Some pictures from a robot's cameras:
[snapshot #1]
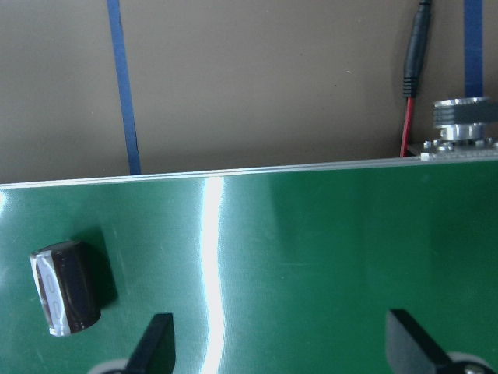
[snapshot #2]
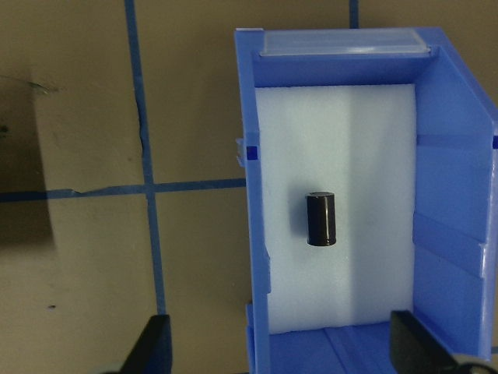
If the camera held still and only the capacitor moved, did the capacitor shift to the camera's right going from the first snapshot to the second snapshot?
Yes.
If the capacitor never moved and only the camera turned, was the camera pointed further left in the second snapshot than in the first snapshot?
Yes.
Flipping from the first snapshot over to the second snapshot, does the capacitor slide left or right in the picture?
Right.
